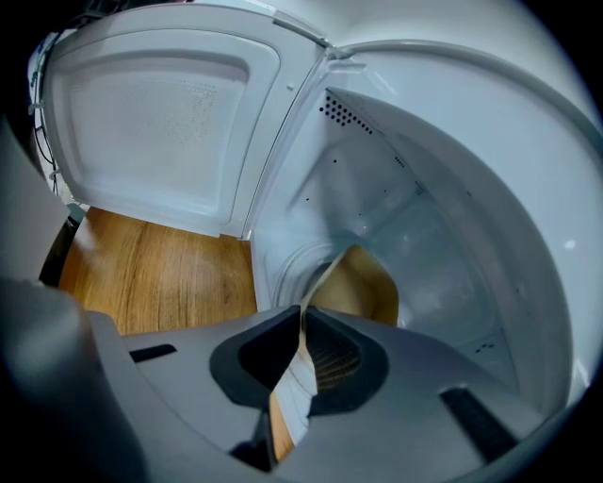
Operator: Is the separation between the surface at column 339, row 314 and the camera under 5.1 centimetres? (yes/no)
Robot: No
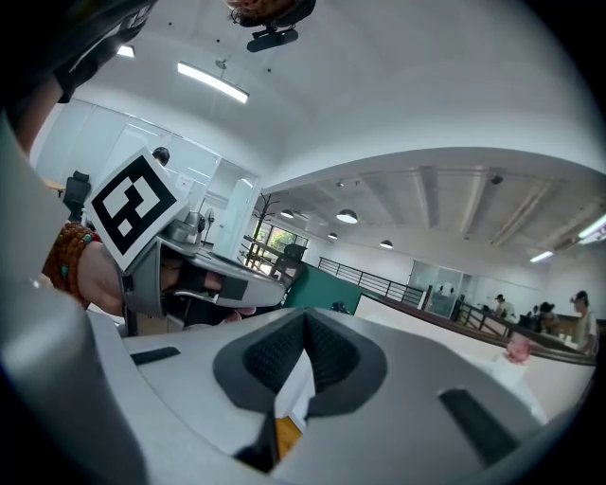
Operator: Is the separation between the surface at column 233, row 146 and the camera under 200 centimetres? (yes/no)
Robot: No
